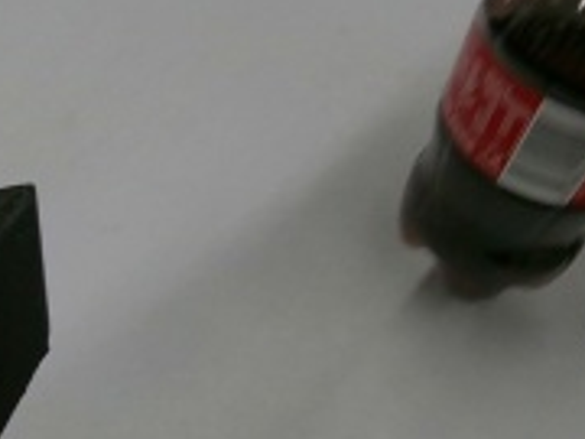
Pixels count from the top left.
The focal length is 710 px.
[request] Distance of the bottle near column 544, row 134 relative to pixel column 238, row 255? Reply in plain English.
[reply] Measured point to point, pixel column 238, row 255 and the bottle near column 544, row 134 are 0.135 m apart.
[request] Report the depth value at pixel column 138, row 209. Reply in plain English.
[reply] The z-distance from the camera to pixel column 138, row 209 is 0.288 m.
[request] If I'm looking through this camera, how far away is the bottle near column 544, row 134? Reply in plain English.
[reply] Measured from the camera, the bottle near column 544, row 134 is 0.184 m away.
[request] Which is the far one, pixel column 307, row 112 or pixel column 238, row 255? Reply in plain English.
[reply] Of pixel column 307, row 112 and pixel column 238, row 255, the more distant from the viewpoint is pixel column 307, row 112.
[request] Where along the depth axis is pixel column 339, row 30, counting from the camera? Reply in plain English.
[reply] Measured from the camera, pixel column 339, row 30 is 0.372 m away.
